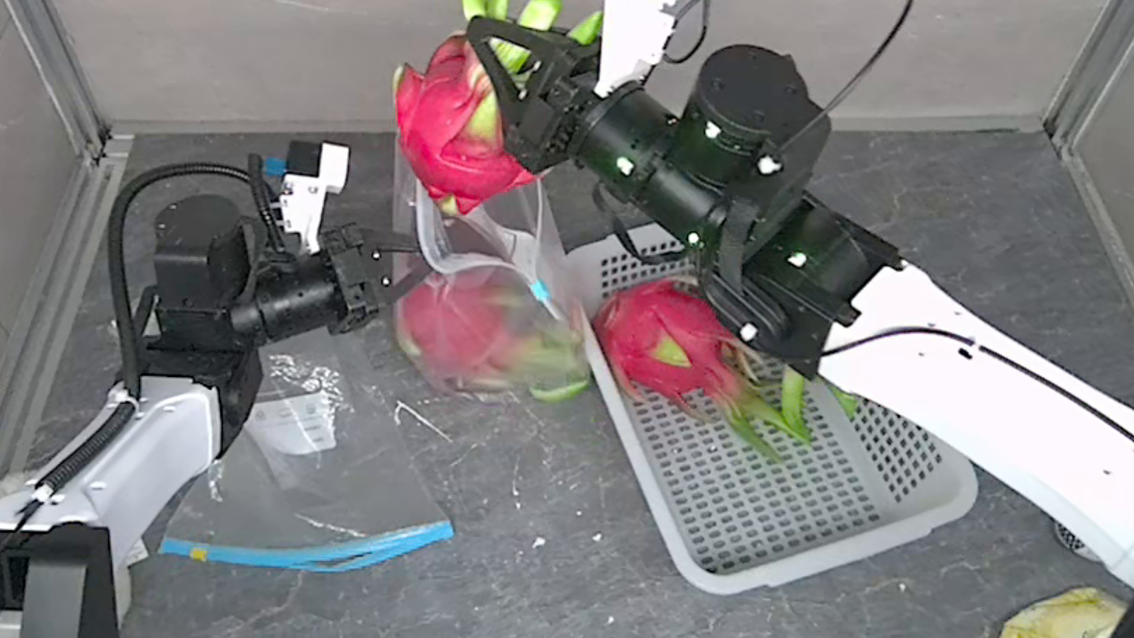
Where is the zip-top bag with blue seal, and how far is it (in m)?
(317, 477), 0.943 m
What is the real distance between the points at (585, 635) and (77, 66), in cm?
84.9
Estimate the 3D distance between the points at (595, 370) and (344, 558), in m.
0.27
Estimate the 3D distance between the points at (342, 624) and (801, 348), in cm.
52.0
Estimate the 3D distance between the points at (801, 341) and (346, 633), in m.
0.52
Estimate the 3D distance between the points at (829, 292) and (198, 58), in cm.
88.1
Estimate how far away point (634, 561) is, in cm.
89.4
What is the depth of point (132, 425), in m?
0.58
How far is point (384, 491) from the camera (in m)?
0.93
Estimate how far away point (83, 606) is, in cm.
44.7
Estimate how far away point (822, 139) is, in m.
0.50
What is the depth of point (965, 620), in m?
0.86
